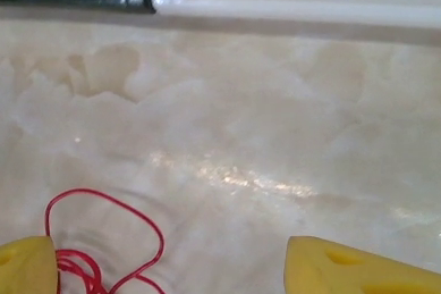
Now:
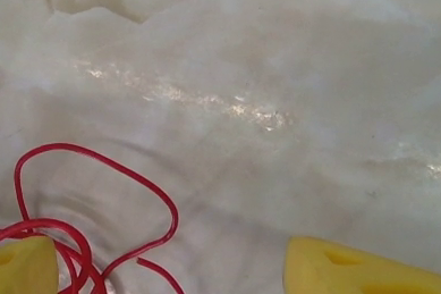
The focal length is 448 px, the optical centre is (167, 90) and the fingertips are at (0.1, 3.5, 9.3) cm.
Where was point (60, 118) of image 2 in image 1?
[79, 174]
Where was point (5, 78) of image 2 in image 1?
[37, 145]
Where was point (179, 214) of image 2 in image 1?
[165, 241]
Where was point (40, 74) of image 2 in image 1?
[63, 141]
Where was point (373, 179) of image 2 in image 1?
[300, 210]
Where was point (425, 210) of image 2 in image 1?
[337, 231]
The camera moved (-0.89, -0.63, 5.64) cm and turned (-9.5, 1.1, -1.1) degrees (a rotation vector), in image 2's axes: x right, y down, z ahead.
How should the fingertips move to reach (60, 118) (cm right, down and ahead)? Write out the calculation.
Same point in image 1: (79, 174)
Lens distortion: small
Without the rotation = (79, 174) rotated by (9.5, -1.1, 1.1) degrees = (71, 97)
Parallax in y = 97 - 118 = -21 px
Pixels from centre = 97 - 90 = 7 px
Depth = (focal length * move down - pixels from centre * move ahead) / parallax = (448 * (-0.63) - 7 * 5.64) / (-21) = (-282.24 - 39.48) / (-21) = -321.72 / (-21) = 15.3 cm
Right of the camera = (x - centre x) * depth / focal length = (60 - 167) * 15.3 / 448 = -3.7 cm
Down from the camera = (y - centre y) * depth / focal length = (118 - 90) * 15.3 / 448 = 1.0 cm
From the fingertips = (right, down, depth) - fingertips = (-3.7, 1.0, 15.3) - (0.1, 3.5, 9.3) = (-3.8, -2.5, 6.0) cm
Between the fingers? no
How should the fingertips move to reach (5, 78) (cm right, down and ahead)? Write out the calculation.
Same point in image 1: (37, 145)
Lens distortion: small
Without the rotation = (37, 145) rotated by (9.5, -1.1, 1.1) degrees = (28, 68)
Parallax in x = 28 - 5 = 23 px
Pixels from centre = 28 - 167 = -139 px
Depth = (focal length * move right - pixels from centre * move ahead) / parallax = (448 * (-0.89) - (-139) * 5.64) / 23 = (-398.72 - (-783.96)) / 23 = 385.24 / 23 = 16.7 cm
Right of the camera = (x - centre x) * depth / focal length = (5 - 167) * 16.7 / 448 = -6.0 cm
Down from the camera = (y - centre y) * depth / focal length = (78 - 90) * 16.7 / 448 = -0.4 cm
From the fingertips = (right, down, depth) - fingertips = (-6.0, -0.4, 16.7) - (0.1, 3.5, 9.3) = (-6.1, -3.9, 7.4) cm
Between the fingers? no
